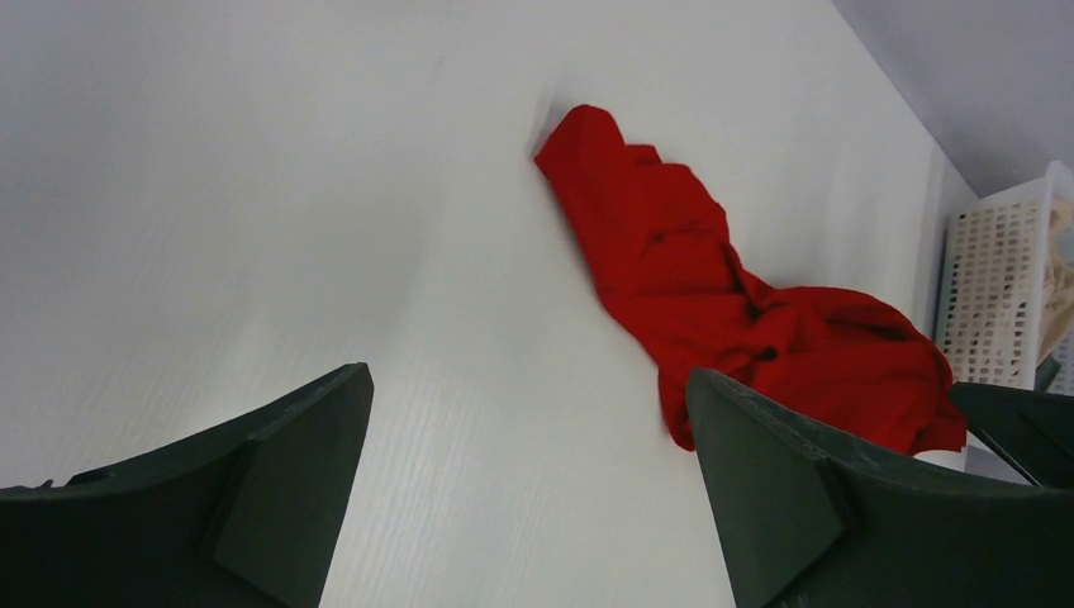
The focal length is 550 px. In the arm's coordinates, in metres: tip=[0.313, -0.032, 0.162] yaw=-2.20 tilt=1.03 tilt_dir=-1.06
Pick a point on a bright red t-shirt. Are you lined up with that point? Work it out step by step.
Bright red t-shirt: pixel (709, 285)
Spot straight below the gripper: (359, 346)
Gap right in the image: about 0.248 m
Gap up in the image: about 0.038 m
Image right, in the arm's axes = (cos(yaw), sin(yaw)) = (cos(-2.20), sin(-2.20)) = (-0.589, -0.808)
Image up, in the arm's axes = (-sin(yaw), cos(yaw)) = (0.808, -0.589)
Move = gap right * image right + gap up * image up = 0.248 * (-0.589, -0.808) + 0.038 * (0.808, -0.589) = (-0.115, -0.223) m
Target = tip + move = (0.313, -0.032) + (-0.115, -0.223) = (0.198, -0.255) m
Length of the move = sqrt((-0.115)^2 + (-0.223)^2) = 0.251 m
Lined up (within 0.02 m)? 0.251 >= 0.02, so no
